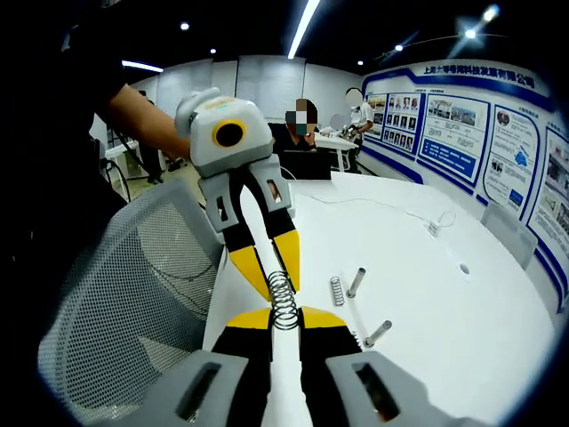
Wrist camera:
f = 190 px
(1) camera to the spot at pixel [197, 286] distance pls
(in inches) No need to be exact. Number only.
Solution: 12
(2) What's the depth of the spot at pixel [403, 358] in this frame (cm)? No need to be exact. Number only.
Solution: 17
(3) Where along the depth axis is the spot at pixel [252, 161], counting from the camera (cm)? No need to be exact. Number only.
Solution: 17
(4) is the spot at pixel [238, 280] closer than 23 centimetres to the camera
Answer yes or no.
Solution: No.
